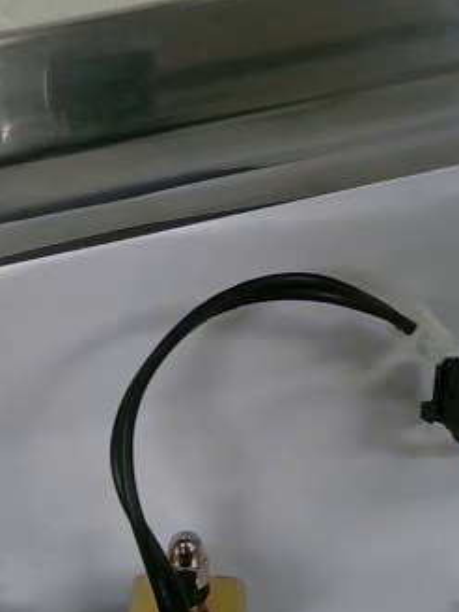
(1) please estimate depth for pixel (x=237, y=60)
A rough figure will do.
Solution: 7cm
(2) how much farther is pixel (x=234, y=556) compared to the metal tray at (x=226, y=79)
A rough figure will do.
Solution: 4cm
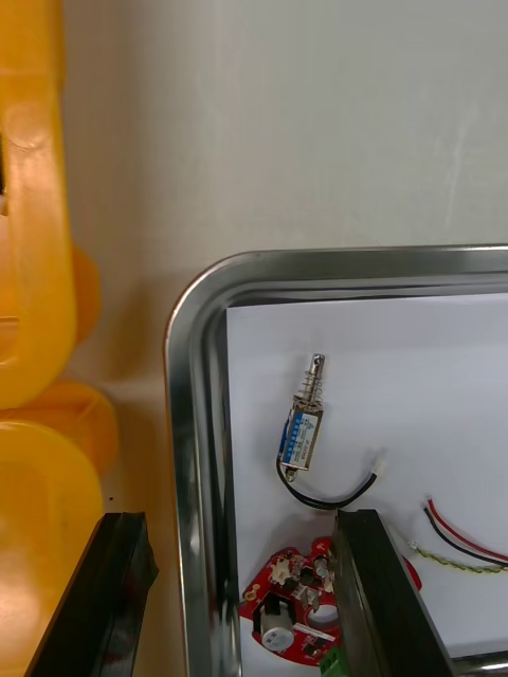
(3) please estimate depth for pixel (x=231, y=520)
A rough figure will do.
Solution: 21cm
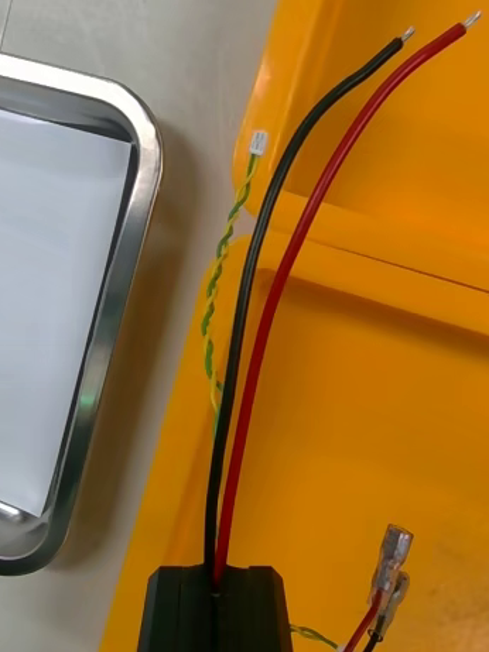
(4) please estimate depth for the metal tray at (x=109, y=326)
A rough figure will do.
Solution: 26cm
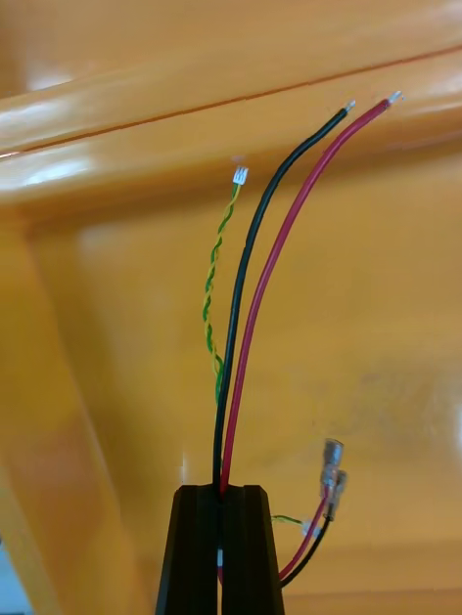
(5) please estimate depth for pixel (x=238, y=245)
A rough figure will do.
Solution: 19cm
